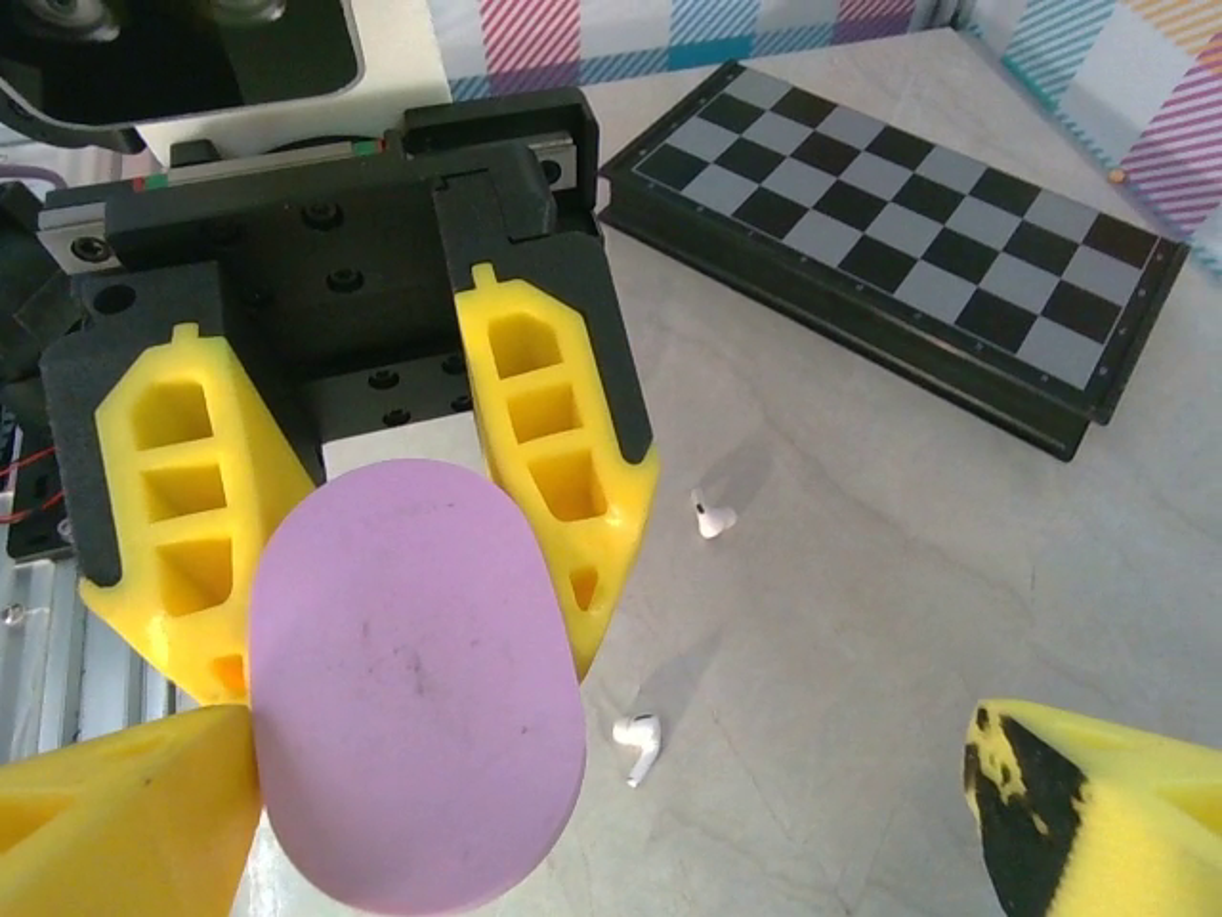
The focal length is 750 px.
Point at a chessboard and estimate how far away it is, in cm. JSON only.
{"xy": [1012, 297], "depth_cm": 46.5}
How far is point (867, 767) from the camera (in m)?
0.356
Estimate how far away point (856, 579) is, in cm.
40.7
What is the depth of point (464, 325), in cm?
11.6
